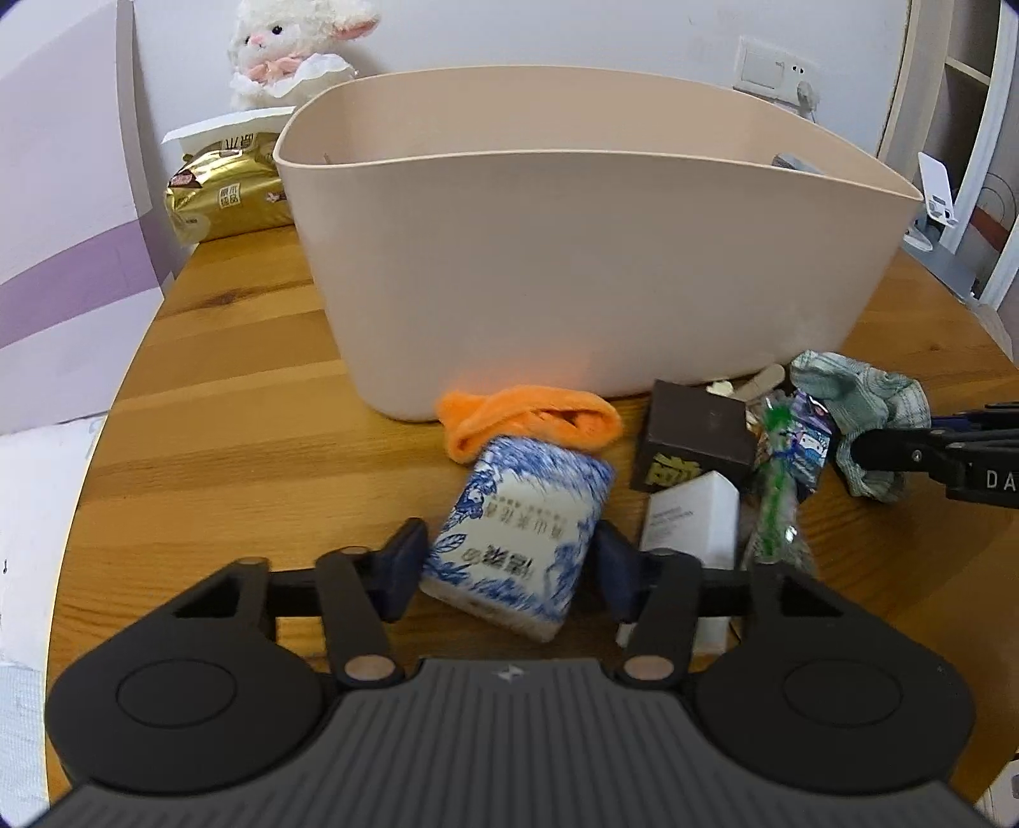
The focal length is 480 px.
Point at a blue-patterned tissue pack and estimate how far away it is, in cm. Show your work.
Pixel: (511, 547)
Endpoints: (454, 506), (584, 556)
Apparent size = sqrt((584 - 454)^2 + (556 - 506)^2) = 139 px
True size: about 4.5 cm
Distance from the camera = focal length * true size / apparent size = 480 * 4.5 / 139 = 15.5 cm
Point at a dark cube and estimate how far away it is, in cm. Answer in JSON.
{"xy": [695, 432], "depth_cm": 16.1}
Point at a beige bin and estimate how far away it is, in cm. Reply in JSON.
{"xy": [599, 231], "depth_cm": 13.8}
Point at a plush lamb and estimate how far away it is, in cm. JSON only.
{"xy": [285, 58], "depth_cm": 31.1}
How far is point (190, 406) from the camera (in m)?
0.21
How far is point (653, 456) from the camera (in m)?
0.16
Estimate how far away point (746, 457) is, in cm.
15.3
